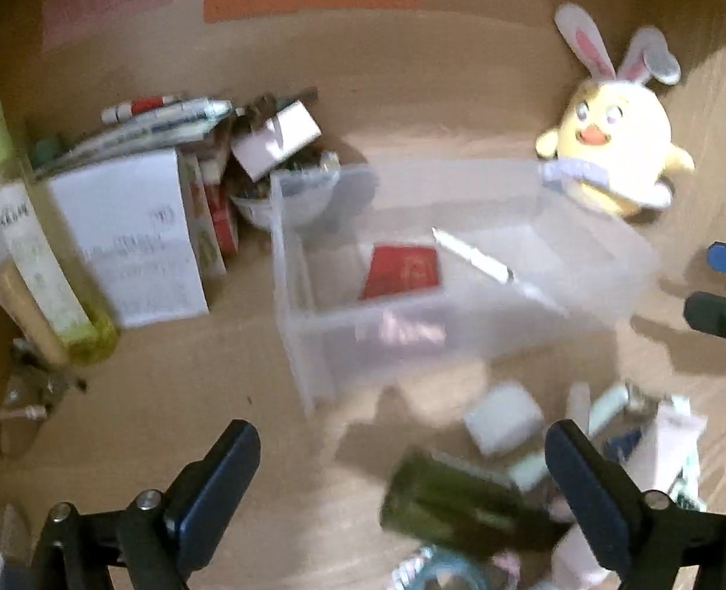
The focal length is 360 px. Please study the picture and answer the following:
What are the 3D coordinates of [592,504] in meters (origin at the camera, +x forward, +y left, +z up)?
(0.064, -0.055, -0.050)

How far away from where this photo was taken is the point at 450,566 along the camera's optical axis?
129mm

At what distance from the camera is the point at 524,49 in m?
0.335

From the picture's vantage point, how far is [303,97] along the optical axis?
287 millimetres

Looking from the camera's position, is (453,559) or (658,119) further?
(658,119)

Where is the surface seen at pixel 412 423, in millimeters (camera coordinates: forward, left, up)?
(200, -28, -74)

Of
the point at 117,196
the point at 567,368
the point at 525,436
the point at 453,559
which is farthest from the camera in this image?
the point at 567,368

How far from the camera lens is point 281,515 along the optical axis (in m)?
0.161

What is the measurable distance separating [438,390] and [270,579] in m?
0.149

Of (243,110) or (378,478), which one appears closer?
(378,478)

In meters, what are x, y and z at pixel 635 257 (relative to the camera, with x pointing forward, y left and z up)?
(0.219, -0.205, 0.034)

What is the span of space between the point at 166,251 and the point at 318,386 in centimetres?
14.8

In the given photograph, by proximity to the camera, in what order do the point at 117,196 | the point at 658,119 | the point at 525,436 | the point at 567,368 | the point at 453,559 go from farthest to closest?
the point at 658,119
the point at 567,368
the point at 117,196
the point at 525,436
the point at 453,559

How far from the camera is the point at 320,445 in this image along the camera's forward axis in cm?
19.2

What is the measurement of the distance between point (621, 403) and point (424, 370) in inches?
5.28

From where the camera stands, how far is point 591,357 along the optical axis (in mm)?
228

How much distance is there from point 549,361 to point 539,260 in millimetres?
117

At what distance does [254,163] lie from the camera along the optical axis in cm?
28.7

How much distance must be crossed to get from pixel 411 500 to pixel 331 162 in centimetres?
28.9

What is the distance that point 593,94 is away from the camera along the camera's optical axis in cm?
31.4

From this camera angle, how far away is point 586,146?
0.332 meters

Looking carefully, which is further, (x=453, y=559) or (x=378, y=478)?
(x=378, y=478)

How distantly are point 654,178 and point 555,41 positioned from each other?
0.211 meters
